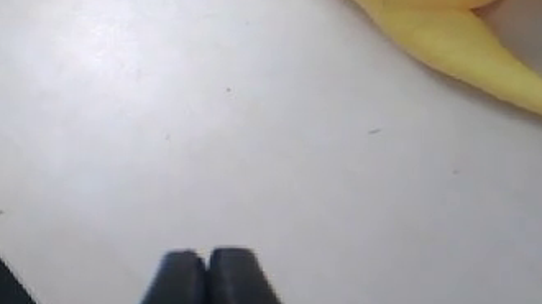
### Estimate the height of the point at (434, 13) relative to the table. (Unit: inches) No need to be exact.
1 inch

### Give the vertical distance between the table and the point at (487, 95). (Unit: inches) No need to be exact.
0 inches

